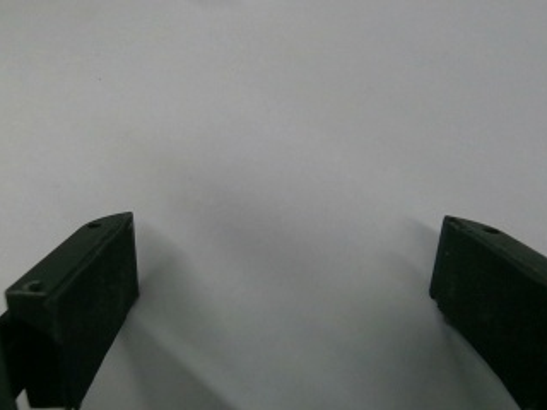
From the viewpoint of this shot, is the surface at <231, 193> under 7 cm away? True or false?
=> False
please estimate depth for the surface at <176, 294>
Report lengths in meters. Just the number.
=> 0.100
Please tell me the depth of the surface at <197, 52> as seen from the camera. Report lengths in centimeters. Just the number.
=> 14.6
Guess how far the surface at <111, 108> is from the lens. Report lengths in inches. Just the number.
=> 5.1
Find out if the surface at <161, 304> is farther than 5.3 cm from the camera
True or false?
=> True
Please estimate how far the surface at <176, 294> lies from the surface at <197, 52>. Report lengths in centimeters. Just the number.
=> 9.7
